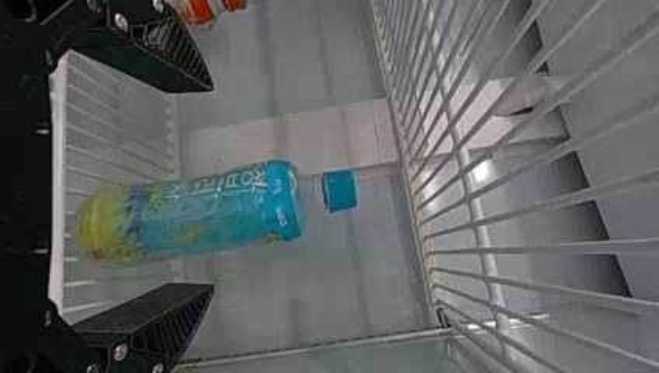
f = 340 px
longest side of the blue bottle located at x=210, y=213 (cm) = 16.4
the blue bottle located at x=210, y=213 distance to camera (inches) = 9.3
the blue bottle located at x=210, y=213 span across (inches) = 2.1
